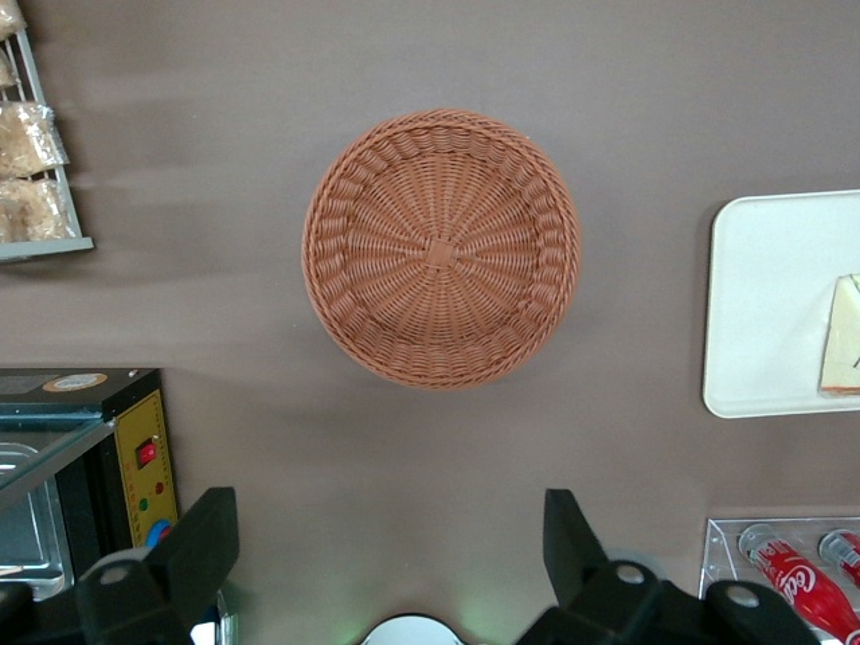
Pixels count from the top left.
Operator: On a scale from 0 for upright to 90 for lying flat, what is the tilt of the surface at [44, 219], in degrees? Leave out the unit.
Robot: 82
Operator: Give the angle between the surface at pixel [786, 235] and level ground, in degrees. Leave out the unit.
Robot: 0
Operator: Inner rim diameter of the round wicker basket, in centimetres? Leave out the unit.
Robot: 27.3
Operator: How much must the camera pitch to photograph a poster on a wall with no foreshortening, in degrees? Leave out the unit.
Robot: 77
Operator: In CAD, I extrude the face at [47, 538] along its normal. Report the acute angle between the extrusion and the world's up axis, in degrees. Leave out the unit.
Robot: 14
